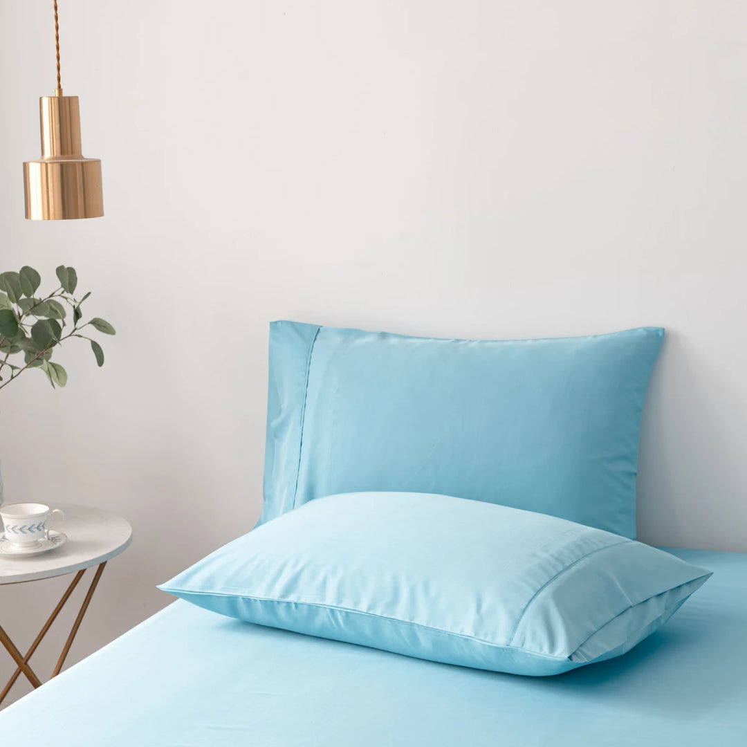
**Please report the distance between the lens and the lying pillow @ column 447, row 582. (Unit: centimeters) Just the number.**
210.1

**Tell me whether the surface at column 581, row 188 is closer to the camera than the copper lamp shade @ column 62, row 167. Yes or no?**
No.

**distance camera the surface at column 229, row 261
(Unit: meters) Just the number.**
3.031

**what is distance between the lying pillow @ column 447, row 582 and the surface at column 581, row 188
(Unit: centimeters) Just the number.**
92.8

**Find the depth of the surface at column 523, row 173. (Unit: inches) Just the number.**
107.8

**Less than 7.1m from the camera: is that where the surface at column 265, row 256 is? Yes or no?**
Yes.

